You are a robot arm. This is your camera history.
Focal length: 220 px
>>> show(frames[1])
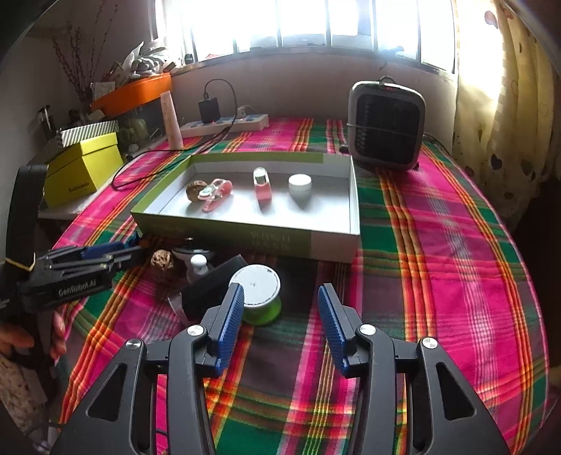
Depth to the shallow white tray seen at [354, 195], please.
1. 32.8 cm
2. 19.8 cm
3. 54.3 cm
2
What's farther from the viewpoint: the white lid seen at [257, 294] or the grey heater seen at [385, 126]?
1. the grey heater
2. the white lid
1
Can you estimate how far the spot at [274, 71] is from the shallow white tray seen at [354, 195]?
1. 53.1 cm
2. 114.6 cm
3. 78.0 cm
1
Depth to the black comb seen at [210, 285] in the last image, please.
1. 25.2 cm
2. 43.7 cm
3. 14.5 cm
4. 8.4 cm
3
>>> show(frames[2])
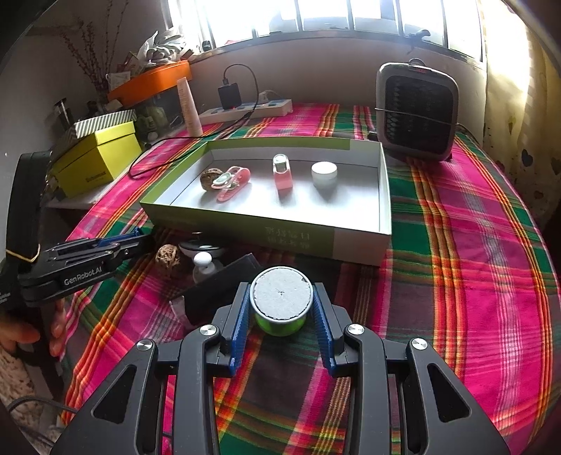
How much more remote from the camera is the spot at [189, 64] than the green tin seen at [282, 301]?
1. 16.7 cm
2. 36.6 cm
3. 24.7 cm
2
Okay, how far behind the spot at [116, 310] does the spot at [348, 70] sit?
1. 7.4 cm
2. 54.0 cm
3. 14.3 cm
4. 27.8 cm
4
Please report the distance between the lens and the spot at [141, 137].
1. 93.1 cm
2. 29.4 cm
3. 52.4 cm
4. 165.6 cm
3
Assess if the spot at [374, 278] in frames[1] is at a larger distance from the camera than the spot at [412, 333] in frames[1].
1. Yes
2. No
1
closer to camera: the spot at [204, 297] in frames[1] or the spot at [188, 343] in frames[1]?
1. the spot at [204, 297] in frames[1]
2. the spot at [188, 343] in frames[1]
2
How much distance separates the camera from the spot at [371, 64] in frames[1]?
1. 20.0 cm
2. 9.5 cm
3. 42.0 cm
3
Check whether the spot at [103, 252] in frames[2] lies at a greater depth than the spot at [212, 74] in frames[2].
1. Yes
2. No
2
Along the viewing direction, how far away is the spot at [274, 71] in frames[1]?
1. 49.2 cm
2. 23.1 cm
1
